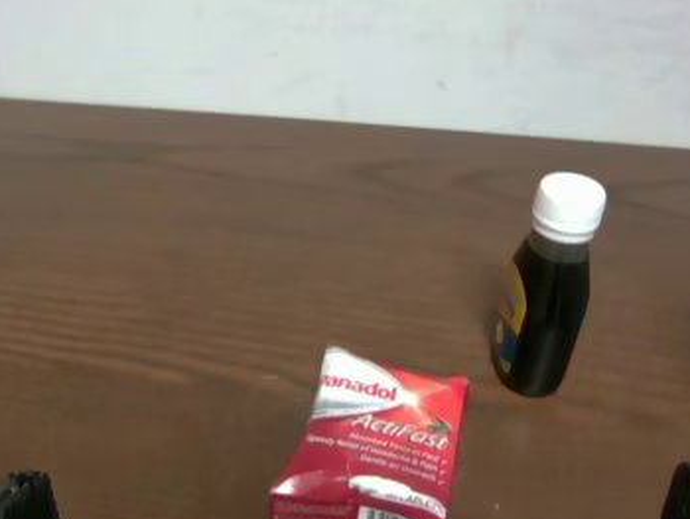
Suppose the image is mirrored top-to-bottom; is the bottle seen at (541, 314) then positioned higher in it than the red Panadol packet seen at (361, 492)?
No.

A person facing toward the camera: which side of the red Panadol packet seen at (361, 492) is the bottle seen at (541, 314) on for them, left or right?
Left.

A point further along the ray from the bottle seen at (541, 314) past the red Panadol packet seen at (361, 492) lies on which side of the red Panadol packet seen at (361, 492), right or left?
Left.

